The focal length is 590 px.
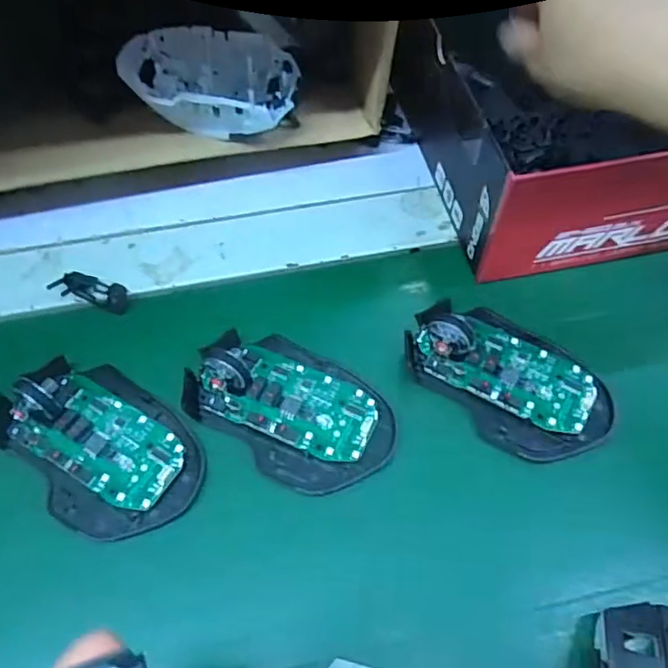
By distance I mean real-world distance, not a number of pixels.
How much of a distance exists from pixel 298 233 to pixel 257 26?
0.139 m

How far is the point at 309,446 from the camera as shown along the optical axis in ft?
1.021

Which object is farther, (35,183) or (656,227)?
(35,183)

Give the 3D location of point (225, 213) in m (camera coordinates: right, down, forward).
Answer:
(-0.076, -0.084, 0.412)

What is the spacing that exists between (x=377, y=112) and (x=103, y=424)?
0.873 feet

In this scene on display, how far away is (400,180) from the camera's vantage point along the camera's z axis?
0.428m

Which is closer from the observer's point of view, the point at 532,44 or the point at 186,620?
the point at 186,620

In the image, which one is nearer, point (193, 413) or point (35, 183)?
point (193, 413)

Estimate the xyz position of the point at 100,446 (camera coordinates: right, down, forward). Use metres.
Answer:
(-0.122, 0.059, 0.309)

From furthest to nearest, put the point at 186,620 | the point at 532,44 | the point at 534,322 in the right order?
the point at 534,322 → the point at 532,44 → the point at 186,620

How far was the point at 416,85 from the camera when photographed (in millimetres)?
469

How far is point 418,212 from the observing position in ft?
1.348

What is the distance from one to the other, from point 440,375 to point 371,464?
65 millimetres

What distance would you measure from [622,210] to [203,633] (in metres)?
0.324

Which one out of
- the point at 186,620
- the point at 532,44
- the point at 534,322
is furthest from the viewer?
the point at 534,322

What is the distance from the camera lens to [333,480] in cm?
30.8

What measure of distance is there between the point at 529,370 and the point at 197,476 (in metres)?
0.191

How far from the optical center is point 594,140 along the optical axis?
1.401 feet

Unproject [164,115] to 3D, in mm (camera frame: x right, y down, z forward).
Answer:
(-111, -143, 389)

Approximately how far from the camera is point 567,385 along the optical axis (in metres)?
0.330

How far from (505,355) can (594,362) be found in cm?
7.5

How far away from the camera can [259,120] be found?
375 millimetres

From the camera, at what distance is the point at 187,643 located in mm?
286
